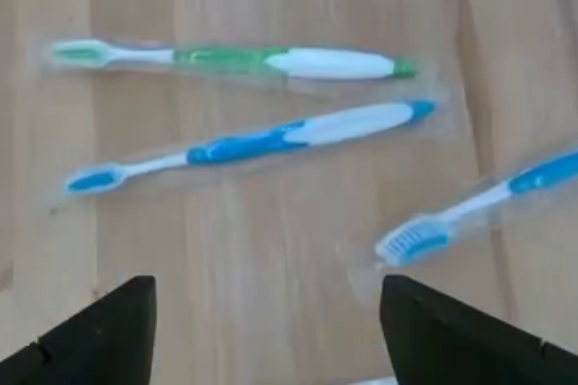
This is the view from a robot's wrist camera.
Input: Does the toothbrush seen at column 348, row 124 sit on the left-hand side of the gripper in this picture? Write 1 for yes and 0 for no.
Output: 0
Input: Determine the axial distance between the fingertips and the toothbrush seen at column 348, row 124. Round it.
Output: The toothbrush seen at column 348, row 124 is 15 centimetres ahead.
